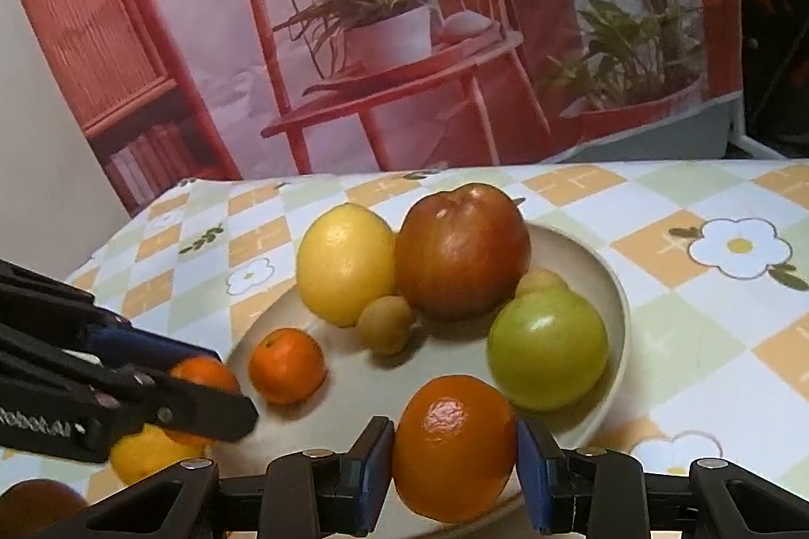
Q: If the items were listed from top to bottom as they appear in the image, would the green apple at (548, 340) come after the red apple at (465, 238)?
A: yes
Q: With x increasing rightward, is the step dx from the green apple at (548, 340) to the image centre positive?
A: no
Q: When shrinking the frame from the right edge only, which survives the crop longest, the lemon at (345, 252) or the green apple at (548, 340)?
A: the lemon
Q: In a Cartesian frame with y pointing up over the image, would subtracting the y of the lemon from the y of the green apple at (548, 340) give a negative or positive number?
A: negative
